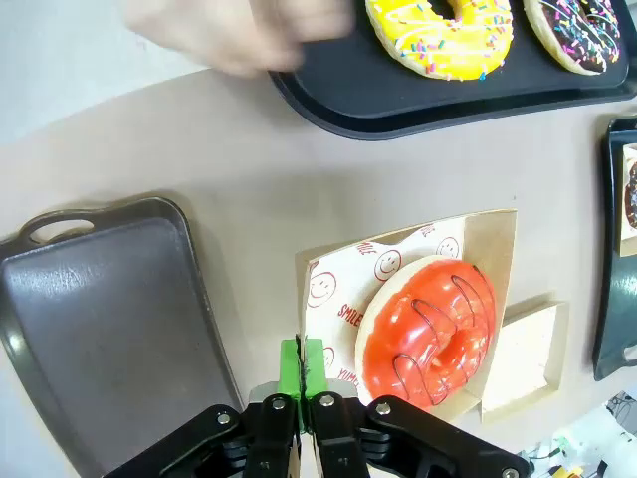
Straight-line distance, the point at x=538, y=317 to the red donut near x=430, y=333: 329 mm.
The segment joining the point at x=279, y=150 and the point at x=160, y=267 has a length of 159 mm.
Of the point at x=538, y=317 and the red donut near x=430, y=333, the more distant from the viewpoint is the point at x=538, y=317.
